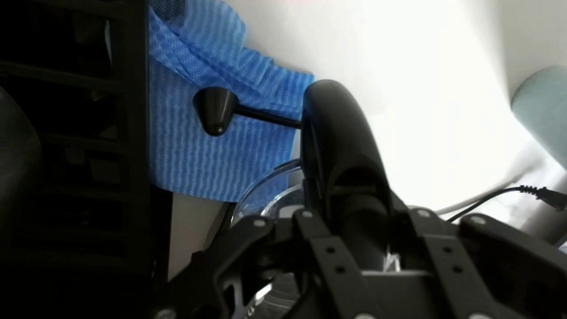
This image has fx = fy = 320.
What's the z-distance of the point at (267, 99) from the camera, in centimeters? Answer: 25.9 cm
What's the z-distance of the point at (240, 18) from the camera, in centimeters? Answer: 23.4 cm
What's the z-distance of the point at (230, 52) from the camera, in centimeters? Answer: 23.6 cm
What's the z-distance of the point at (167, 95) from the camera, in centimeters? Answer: 24.9 cm
